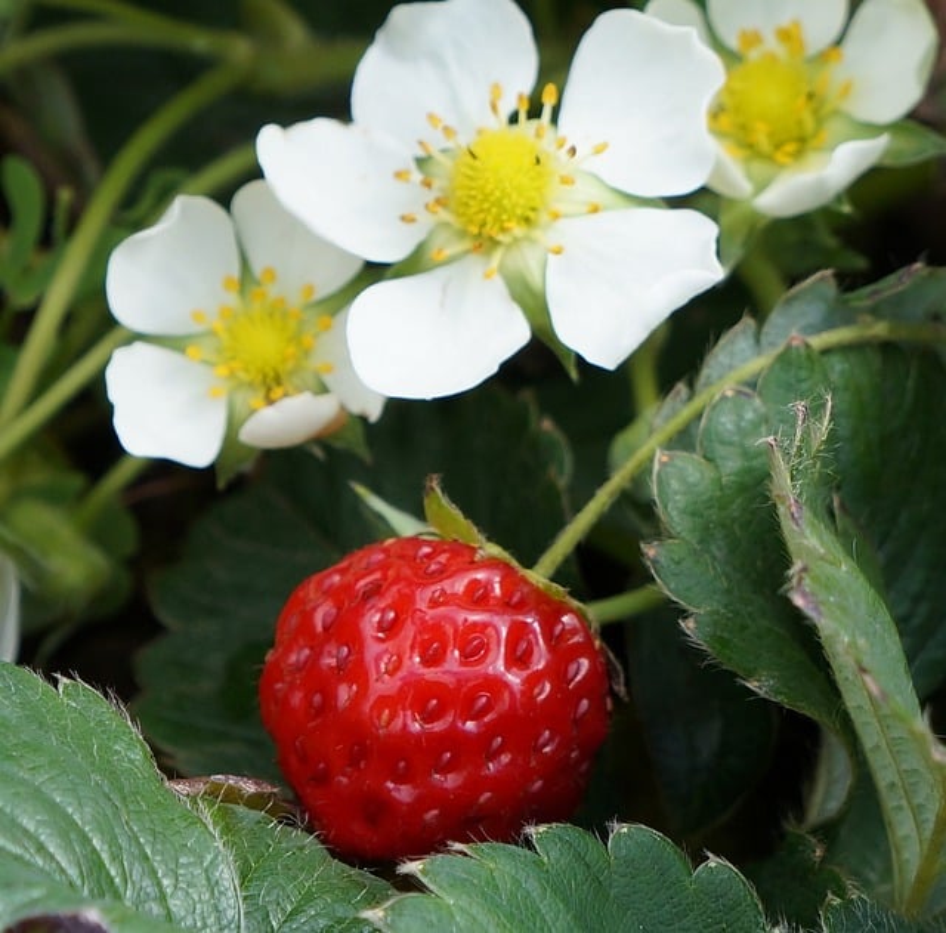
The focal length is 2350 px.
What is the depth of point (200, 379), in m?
0.179
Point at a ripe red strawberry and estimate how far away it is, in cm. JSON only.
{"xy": [432, 698], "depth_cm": 15.5}
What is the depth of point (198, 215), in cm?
17.8
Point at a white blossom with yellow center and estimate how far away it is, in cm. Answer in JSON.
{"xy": [229, 331], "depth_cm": 18.1}
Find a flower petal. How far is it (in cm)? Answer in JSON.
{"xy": [642, 104], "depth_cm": 17.4}
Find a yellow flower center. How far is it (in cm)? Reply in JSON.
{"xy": [500, 182], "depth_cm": 17.4}
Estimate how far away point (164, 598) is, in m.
0.195
